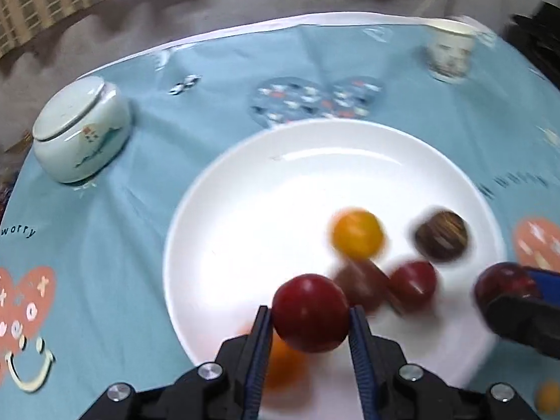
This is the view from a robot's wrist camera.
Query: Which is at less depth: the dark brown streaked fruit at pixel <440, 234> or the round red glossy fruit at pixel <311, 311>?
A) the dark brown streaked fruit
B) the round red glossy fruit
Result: B) the round red glossy fruit
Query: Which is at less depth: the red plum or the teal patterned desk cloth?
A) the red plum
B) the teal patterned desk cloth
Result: A) the red plum
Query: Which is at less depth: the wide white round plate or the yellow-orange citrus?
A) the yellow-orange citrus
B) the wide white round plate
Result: A) the yellow-orange citrus
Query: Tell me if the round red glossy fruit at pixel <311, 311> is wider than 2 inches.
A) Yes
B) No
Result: B) No
